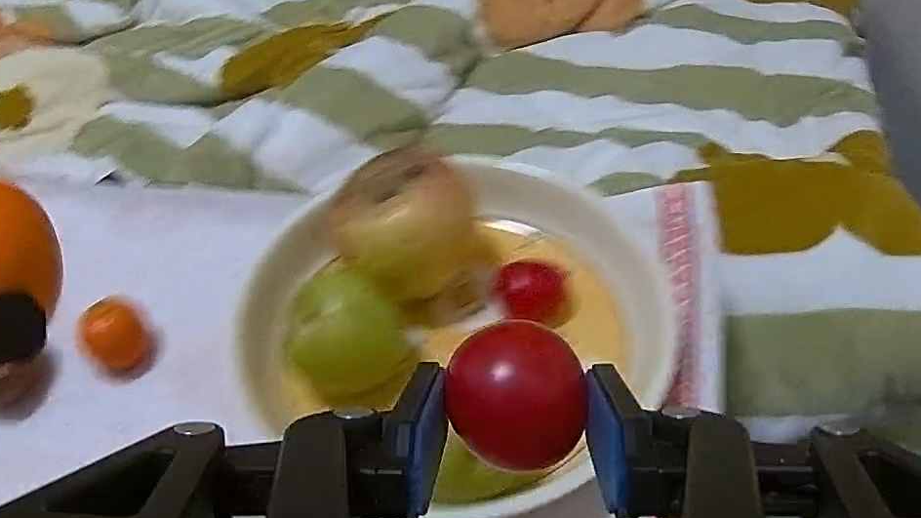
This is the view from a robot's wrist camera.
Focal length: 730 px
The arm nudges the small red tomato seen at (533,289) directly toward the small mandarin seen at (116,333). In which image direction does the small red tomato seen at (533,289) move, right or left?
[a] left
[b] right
[a] left
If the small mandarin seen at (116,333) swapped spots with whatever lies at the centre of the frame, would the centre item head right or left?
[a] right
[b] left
[b] left
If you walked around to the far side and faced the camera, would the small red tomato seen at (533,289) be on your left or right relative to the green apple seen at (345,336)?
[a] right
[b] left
[b] left
